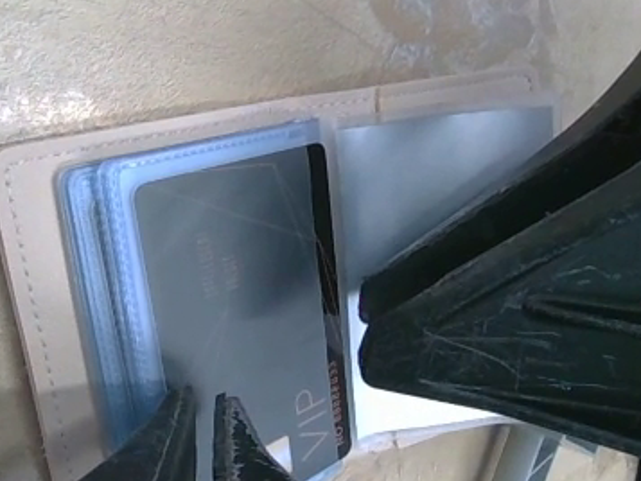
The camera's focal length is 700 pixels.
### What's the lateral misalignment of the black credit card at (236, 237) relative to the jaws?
right by 0.3 inches

